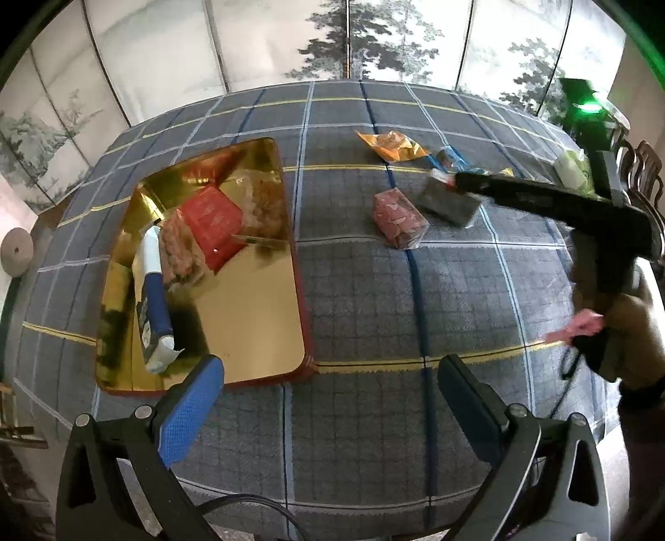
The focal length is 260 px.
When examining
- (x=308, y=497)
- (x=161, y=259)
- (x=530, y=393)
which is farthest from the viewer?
(x=161, y=259)

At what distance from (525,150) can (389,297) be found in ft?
1.37

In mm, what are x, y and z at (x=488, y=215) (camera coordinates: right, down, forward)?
(176, -77, 243)

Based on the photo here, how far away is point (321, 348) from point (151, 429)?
0.14 metres

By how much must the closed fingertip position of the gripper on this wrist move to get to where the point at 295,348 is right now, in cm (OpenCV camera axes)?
(-2.7, 1.3, 5.6)

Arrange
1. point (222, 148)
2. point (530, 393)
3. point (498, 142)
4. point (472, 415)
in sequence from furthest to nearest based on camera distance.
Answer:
point (498, 142)
point (222, 148)
point (530, 393)
point (472, 415)

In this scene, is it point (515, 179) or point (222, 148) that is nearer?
point (515, 179)

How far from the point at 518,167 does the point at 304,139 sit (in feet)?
1.08

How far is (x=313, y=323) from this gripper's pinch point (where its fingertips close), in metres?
0.07

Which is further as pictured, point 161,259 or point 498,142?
point 498,142

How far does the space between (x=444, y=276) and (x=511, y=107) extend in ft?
2.09

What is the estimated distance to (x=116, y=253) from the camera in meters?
0.18

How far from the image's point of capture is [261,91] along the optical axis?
41.8 cm

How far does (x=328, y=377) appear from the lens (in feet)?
0.58

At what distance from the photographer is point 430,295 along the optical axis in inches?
7.93

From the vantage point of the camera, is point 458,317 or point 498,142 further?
point 498,142

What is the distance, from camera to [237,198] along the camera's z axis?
244 millimetres

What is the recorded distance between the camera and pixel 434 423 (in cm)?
15.5

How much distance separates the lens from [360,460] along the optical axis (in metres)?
0.15

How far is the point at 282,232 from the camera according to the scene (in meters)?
0.22

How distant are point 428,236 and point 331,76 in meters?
0.91

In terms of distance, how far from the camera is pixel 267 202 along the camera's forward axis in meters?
0.22

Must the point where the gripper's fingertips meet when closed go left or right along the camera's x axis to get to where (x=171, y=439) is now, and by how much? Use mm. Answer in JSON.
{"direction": "left", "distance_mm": 50}

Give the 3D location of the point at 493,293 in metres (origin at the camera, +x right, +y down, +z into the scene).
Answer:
(0.147, 0.008, 0.201)

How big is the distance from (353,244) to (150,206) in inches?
9.76

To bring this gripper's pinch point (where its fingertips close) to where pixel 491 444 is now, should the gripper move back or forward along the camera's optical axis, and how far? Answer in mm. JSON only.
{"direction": "back", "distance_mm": 73}

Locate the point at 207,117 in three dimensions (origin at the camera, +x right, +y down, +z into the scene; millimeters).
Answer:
(-242, -323, 378)
